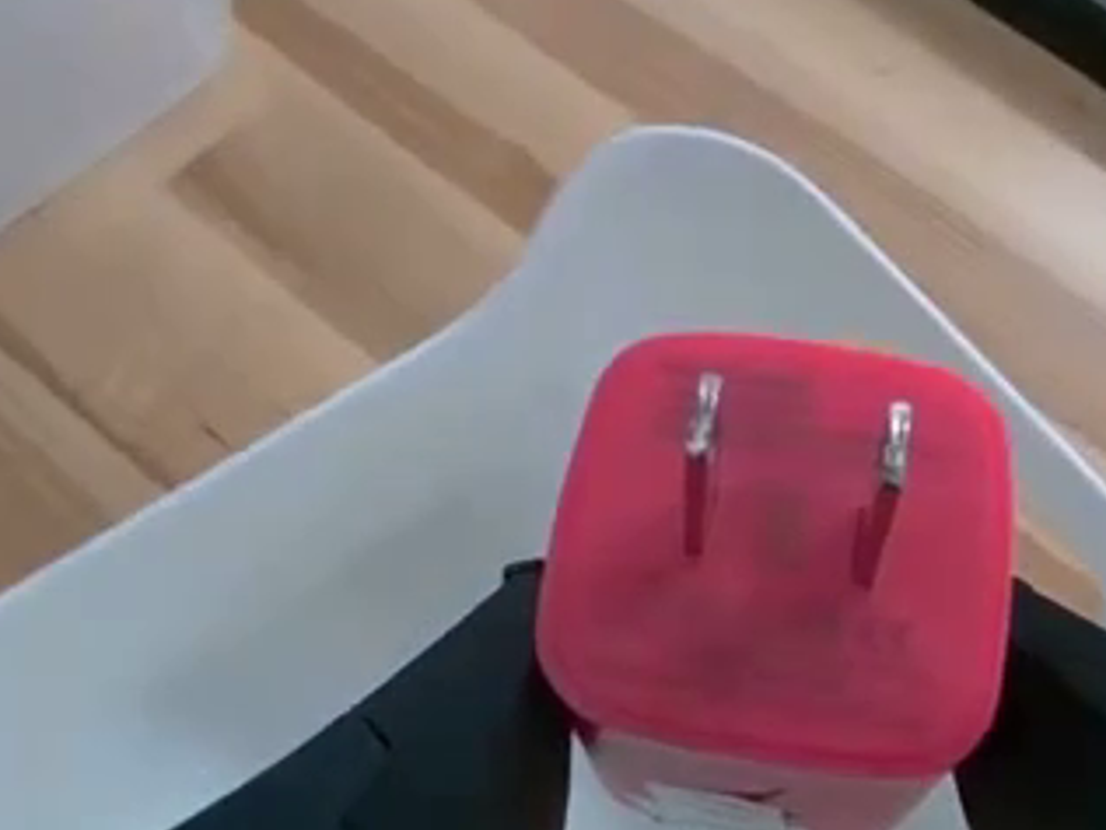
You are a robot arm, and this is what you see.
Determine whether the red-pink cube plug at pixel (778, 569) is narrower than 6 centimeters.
yes
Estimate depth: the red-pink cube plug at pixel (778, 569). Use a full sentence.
From the lens, the red-pink cube plug at pixel (778, 569) is about 7.7 centimeters away.
